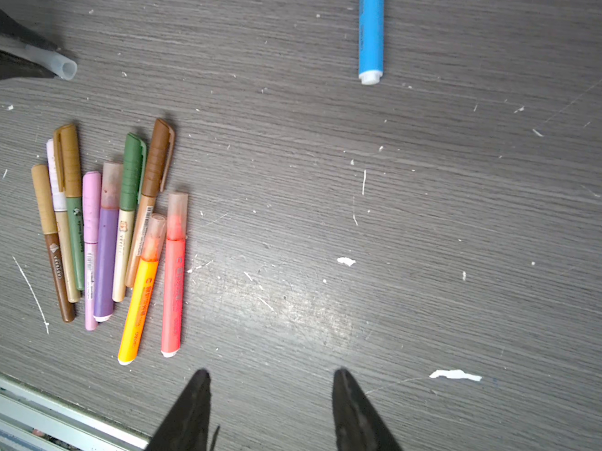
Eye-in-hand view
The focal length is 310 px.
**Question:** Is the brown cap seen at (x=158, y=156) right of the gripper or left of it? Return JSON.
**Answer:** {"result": "left"}

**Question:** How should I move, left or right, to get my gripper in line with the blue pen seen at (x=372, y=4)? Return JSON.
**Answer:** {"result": "right"}

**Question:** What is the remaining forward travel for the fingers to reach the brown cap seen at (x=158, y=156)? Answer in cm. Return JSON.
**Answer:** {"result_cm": 17.3}

